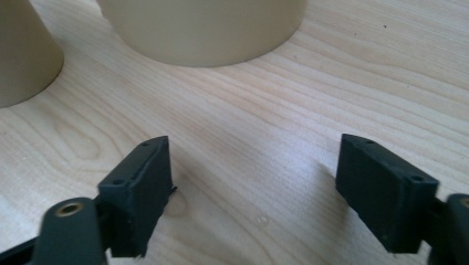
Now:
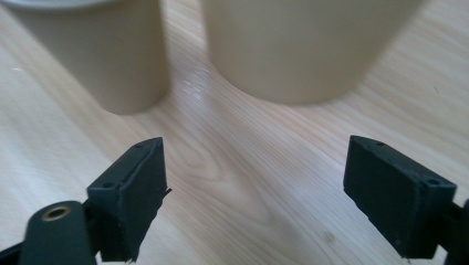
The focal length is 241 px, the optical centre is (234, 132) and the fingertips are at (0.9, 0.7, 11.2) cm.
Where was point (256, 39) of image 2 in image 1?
out of view
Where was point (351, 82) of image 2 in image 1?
[284, 31]
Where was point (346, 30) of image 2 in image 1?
out of view
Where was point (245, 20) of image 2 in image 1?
out of view
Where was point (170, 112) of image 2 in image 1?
[60, 96]
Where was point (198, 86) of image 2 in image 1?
[96, 61]
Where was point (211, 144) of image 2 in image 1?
[111, 126]
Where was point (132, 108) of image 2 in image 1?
[11, 99]
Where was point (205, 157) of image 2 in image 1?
[102, 144]
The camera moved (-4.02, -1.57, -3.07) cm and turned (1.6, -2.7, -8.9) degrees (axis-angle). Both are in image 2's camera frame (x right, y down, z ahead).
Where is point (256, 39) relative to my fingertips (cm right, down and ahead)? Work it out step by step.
In image 1: out of view, so can't triangulate
Depth by eye ≈ 13.4 cm
Right of the camera = (x - centre x) · depth / focal length = (256 - 234) · 13.4 / 241 = 1.2 cm
Down from the camera = (y - centre y) · depth / focal length = (39 - 132) · 13.4 / 241 = -5.2 cm
Offset = (right, down, depth) - fingertips = (1.2, -5.2, 13.4) - (0.9, 0.7, 11.2) = (0.3, -5.9, 2.2) cm
Would closing now pinch that exact spot? no
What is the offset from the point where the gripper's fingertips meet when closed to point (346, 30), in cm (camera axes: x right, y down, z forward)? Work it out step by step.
In image 1: out of view, so can't triangulate
Depth by eye ≈ 11.9 cm
Right of the camera = (x - centre x) · depth / focal length = (346 - 234) · 11.9 / 241 = 5.5 cm
Down from the camera = (y - centre y) · depth / focal length = (30 - 132) · 11.9 / 241 = -5.0 cm
Offset = (right, down, depth) - fingertips = (5.5, -5.0, 11.9) - (0.9, 0.7, 11.2) = (4.6, -5.7, 0.7) cm
Would closing now pinch that exact spot? no
